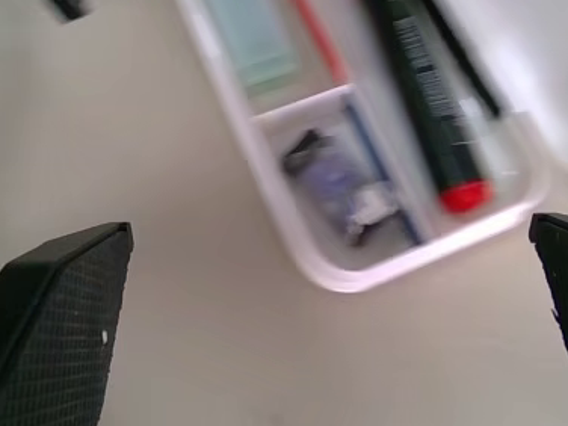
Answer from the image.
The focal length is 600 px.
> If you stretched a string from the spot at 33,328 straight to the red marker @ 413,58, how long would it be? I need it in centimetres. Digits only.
17.0
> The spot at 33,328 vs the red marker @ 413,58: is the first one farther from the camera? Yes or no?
no
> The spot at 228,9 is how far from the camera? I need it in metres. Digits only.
0.216
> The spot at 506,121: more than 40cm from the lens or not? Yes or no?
no
